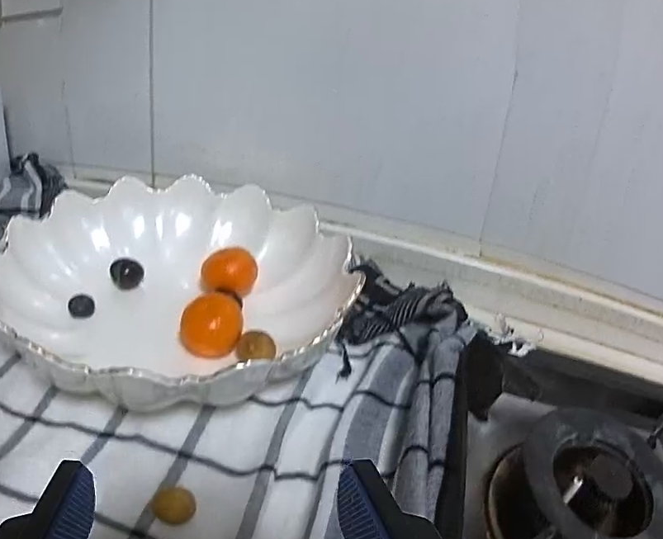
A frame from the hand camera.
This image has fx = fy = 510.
The distance from the camera to the scalloped white bowl @ x=291, y=252 comes out to 0.45 m.
Of pixel x=59, y=321 and pixel x=570, y=513, the lower depth value goes to pixel x=570, y=513.
In camera coordinates, pixel x=418, y=84 has a depth of 0.43 m.
